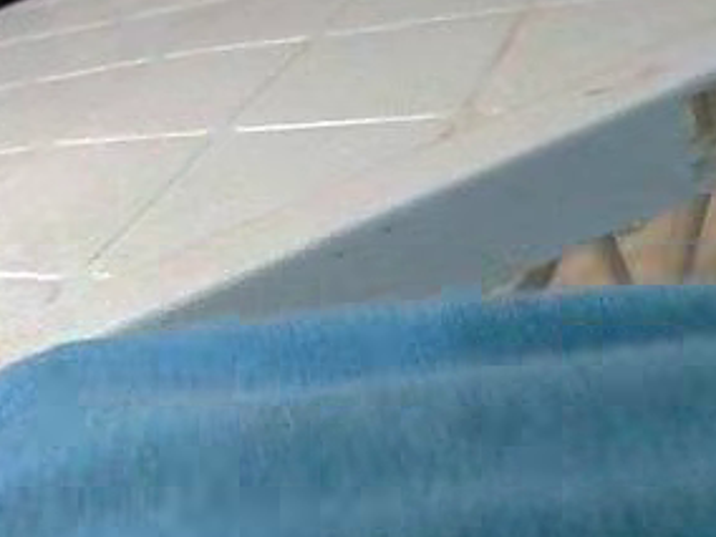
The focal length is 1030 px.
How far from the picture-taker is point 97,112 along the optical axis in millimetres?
527

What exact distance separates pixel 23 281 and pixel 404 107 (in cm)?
15.2

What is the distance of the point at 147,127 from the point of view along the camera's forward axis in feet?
1.56

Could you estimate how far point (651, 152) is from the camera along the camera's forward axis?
33.5 centimetres

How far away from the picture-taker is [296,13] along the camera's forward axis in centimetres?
56.6

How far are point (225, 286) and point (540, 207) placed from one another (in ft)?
0.34

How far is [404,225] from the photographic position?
12.52 inches

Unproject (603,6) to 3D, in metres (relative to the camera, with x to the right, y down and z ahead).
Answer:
(0.100, -0.106, 0.418)

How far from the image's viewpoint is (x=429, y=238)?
0.32 m

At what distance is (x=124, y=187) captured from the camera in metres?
0.41

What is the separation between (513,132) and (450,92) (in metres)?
0.06

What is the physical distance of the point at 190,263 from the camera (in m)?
0.33

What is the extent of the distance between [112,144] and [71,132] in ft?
0.17

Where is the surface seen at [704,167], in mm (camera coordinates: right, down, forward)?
(117, -34, 342)

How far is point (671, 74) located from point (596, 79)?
0.088ft

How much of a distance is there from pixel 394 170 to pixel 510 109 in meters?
0.05

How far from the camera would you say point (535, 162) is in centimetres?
32.5

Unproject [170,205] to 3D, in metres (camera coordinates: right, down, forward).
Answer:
(-0.069, -0.022, 0.381)
